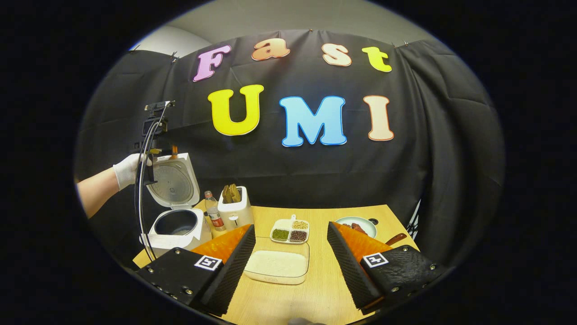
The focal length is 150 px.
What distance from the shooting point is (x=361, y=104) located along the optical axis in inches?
25.91

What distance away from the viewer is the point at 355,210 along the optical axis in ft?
2.181

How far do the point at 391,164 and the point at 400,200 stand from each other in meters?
0.275

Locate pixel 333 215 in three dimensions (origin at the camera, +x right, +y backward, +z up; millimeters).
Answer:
(209, -644, -272)

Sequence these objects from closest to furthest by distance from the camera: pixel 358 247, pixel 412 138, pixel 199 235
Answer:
pixel 358 247 < pixel 199 235 < pixel 412 138

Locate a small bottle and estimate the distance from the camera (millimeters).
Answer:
(214, 212), 501 millimeters

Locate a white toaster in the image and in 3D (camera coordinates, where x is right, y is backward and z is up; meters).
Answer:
(235, 209), at (-0.197, -0.478, -0.180)

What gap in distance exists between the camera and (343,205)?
2.581 feet

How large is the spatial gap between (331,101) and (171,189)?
2.842ft

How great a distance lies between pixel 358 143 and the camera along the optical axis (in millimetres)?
705

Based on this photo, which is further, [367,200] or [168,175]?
[367,200]

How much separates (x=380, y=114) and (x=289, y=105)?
0.506 m

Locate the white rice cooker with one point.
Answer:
(176, 223)

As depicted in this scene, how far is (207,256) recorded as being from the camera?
0.212 feet

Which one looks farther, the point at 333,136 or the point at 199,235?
the point at 333,136

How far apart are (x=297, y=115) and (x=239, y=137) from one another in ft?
1.077

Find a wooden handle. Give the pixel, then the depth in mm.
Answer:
(396, 238), 248 mm

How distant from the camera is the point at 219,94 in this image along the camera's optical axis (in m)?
0.658

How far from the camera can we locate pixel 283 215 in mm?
675

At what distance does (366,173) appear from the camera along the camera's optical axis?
0.732 meters

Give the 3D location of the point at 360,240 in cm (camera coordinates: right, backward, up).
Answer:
(5.7, -9.4, -6.9)

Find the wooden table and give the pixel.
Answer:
(315,288)
